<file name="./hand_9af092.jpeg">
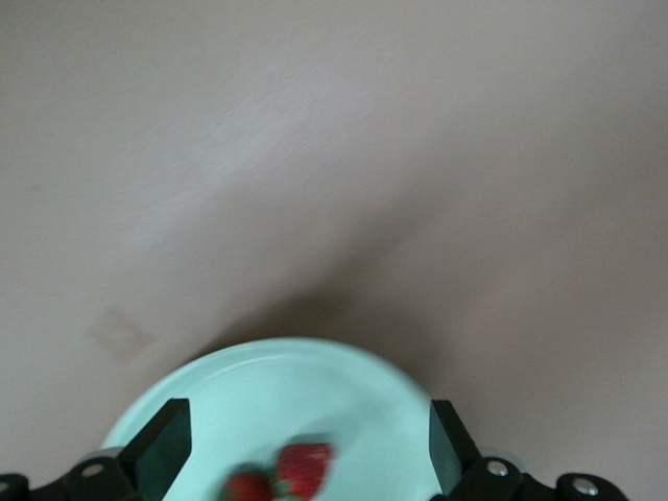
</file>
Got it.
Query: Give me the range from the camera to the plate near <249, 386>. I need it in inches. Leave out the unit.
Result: 9.0
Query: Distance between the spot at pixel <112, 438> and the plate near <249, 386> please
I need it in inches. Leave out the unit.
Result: 2.8
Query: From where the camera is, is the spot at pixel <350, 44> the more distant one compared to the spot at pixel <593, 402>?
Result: no
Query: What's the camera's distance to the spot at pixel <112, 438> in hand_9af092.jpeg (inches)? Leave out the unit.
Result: 8.0
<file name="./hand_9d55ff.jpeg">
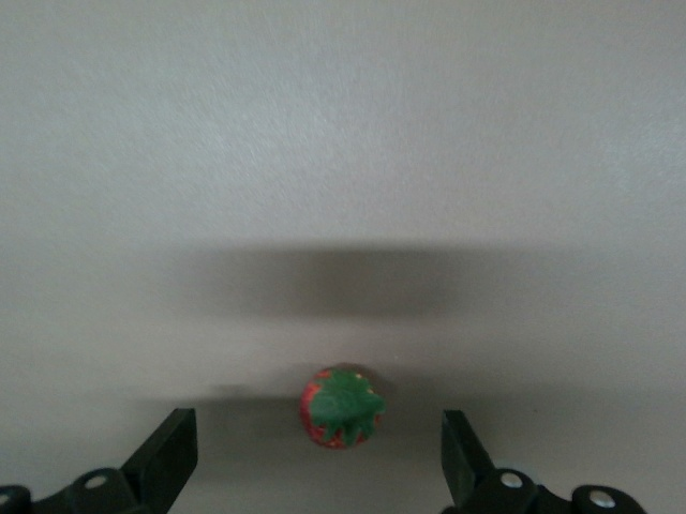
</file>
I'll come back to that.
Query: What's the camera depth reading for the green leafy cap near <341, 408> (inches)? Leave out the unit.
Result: 6.0
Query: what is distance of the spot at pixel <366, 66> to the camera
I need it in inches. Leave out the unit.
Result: 6.3
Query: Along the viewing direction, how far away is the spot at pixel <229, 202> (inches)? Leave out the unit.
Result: 6.5
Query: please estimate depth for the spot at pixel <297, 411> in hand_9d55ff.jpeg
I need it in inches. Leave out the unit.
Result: 7.0
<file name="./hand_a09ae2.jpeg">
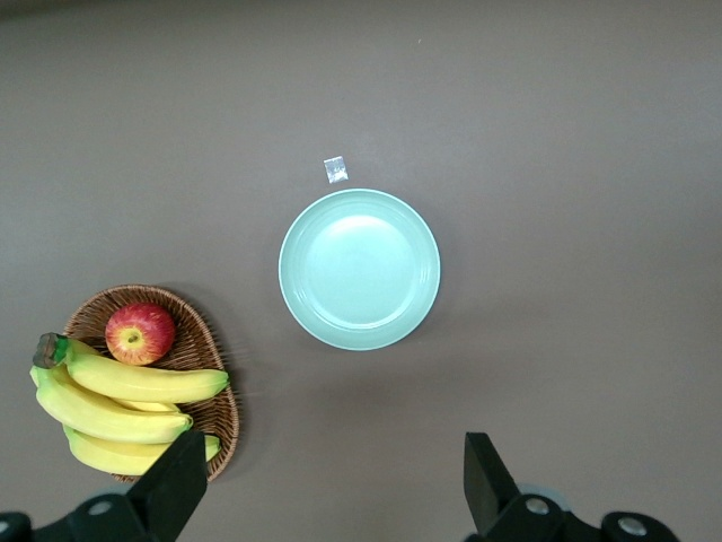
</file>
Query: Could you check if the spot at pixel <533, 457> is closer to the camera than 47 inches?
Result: yes
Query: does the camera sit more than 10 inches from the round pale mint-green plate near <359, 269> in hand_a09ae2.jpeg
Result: yes
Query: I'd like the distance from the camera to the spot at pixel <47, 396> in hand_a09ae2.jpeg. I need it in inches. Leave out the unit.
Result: 18.8
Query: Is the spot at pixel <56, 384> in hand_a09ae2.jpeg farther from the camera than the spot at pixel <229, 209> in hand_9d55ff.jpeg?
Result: yes
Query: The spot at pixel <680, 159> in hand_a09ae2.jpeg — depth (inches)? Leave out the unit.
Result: 20.7
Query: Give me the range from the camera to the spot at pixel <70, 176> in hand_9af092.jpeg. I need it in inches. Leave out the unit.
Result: 8.1
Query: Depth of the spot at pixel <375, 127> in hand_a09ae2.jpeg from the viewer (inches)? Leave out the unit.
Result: 21.2
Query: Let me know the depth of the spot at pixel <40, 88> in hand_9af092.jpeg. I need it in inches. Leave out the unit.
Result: 7.8
